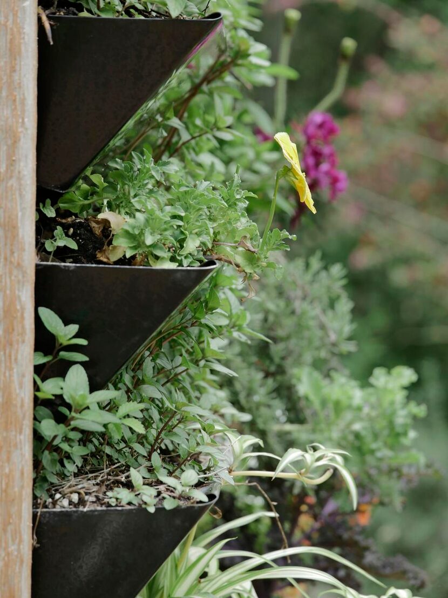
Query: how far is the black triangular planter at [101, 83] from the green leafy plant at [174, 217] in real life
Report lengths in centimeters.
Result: approx. 10.2 centimeters
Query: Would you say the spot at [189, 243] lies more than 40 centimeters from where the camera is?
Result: yes
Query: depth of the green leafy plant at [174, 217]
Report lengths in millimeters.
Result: approx. 647 millimeters
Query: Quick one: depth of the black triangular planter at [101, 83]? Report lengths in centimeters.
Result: approx. 60.6 centimeters
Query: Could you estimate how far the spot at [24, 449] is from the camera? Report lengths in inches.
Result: approx. 23.3 inches
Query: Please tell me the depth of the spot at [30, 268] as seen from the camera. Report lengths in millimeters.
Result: approx. 589 millimeters
